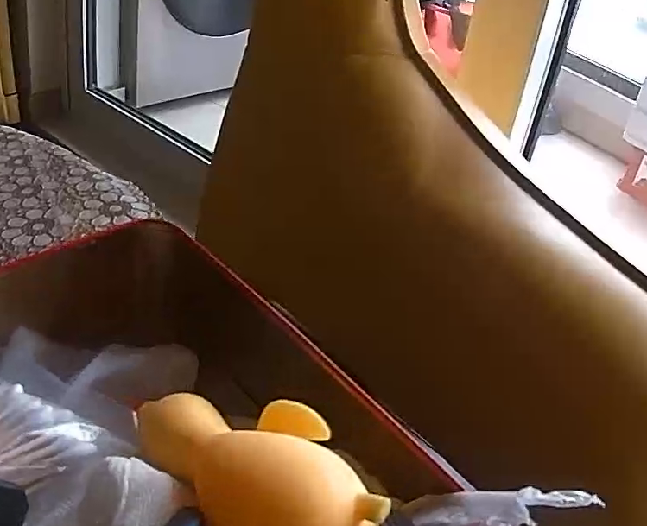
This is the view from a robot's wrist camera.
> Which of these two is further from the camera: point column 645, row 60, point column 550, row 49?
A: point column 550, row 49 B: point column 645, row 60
B
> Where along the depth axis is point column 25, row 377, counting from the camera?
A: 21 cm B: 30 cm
A
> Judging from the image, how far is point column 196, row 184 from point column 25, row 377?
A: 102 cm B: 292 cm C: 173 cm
A
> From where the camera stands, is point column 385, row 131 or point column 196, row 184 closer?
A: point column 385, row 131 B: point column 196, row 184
A
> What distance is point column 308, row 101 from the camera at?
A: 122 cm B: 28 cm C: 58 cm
C
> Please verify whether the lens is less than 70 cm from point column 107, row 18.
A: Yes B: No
B
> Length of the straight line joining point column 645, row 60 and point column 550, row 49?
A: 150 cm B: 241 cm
A
